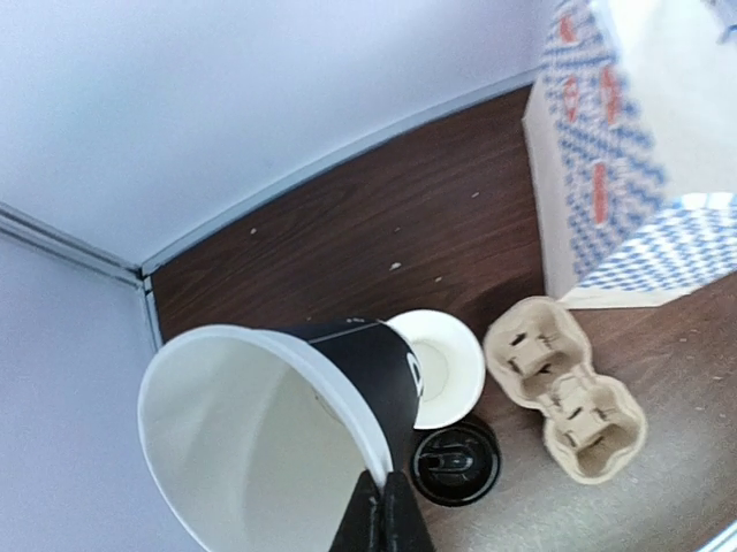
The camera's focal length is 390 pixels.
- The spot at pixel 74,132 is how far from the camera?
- Close to 32.0 centimetres.
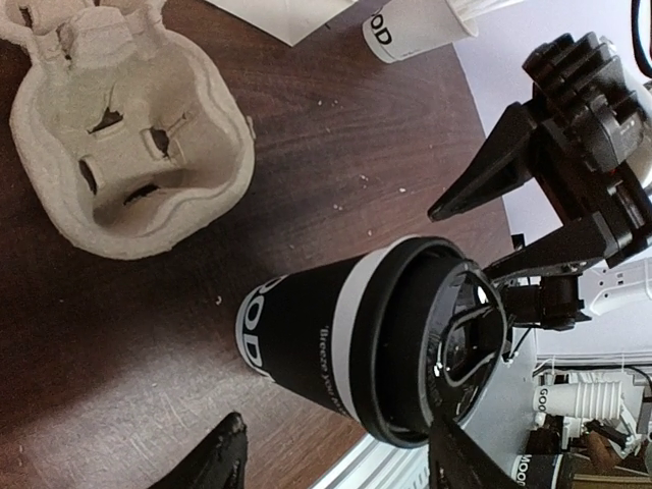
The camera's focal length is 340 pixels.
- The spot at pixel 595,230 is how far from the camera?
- Close to 11.9 centimetres.
